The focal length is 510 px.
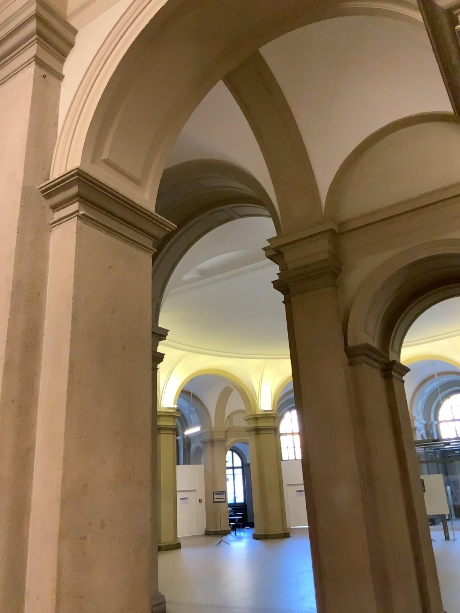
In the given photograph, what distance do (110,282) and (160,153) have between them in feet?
2.95

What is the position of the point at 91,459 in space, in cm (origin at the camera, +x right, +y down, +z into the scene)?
(-59, 69, 219)

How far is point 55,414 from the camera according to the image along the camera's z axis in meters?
2.18

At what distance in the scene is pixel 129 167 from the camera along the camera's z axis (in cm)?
283

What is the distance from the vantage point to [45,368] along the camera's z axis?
2232 millimetres

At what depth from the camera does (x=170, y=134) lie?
3.02 metres

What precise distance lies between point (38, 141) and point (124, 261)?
76cm

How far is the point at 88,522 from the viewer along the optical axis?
2094 millimetres

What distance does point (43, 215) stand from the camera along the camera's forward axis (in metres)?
2.47

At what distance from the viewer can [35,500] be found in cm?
205

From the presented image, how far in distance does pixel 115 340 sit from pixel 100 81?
132 cm

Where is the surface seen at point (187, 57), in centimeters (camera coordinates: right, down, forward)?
(-23, -133, 279)

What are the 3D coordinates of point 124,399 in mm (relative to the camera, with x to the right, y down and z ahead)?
(-500, 479, 2441)

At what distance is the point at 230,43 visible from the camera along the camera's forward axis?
2.80 meters

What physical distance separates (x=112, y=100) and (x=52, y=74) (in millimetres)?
394

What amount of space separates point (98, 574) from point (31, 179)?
6.02 ft

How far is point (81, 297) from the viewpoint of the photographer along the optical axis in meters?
2.38
